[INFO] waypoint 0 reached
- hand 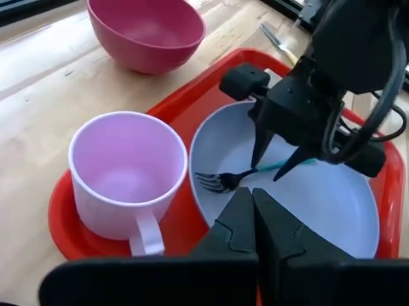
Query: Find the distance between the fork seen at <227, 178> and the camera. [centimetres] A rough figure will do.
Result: 32
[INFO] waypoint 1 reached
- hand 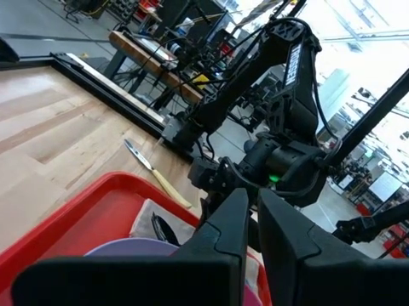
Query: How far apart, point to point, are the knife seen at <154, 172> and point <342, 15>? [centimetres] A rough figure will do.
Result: 518
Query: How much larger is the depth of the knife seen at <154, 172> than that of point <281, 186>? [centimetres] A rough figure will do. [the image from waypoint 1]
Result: 25
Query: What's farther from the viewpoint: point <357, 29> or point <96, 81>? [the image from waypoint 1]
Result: point <357, 29>
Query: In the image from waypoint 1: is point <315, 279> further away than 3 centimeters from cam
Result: Yes.
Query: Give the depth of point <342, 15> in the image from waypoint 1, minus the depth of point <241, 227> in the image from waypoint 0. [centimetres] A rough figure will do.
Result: 440
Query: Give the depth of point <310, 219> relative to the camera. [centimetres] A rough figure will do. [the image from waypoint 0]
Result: 33
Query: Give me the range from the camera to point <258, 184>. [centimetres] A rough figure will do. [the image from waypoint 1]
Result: 38
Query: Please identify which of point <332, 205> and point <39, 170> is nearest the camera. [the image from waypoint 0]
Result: point <39, 170>
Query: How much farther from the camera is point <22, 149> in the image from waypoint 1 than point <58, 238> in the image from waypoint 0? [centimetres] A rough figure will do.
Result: 18
